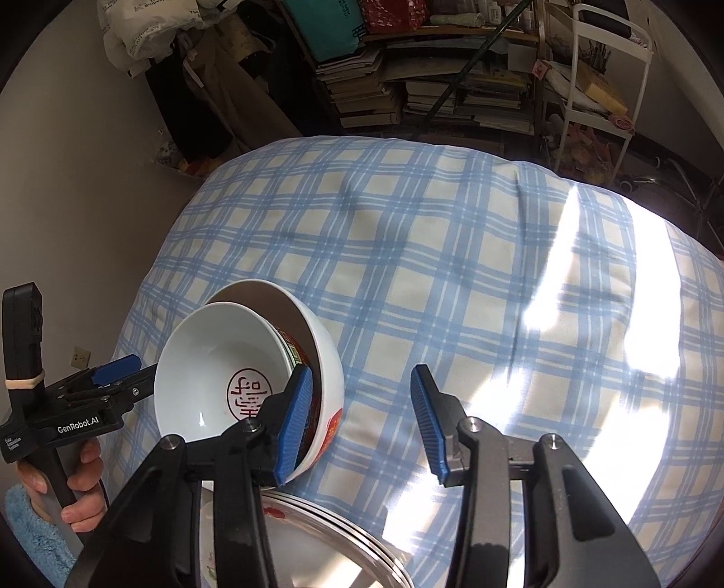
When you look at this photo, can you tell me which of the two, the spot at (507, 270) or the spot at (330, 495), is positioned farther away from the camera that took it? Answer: spot at (507, 270)
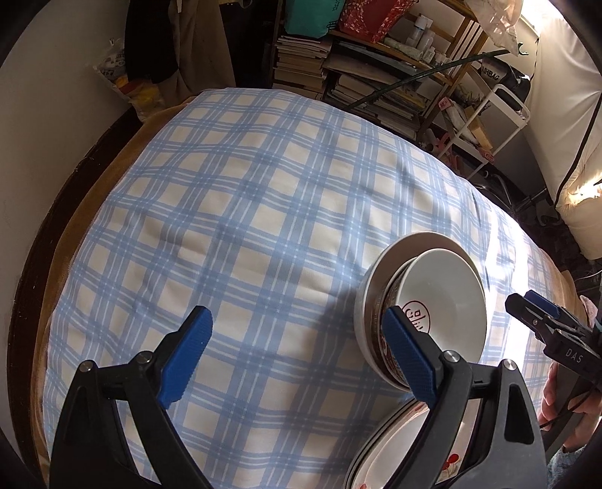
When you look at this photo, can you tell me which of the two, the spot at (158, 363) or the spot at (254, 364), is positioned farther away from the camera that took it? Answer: spot at (254, 364)
